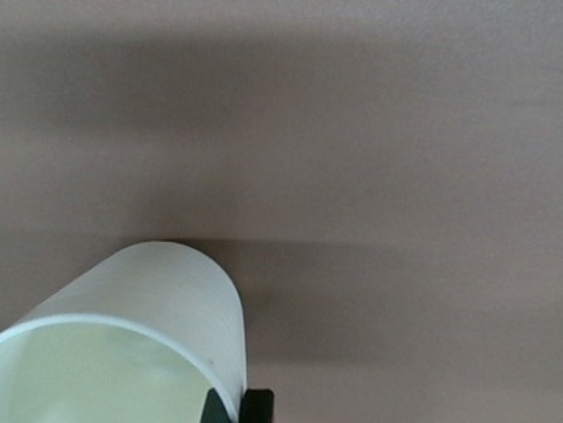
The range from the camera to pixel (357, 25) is 181 millimetres.
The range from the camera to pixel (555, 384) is 217 millimetres.
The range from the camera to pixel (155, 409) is 208 millimetres.
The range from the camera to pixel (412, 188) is 197 millimetres.
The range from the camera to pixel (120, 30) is 187 millimetres.
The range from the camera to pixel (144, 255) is 187 millimetres.
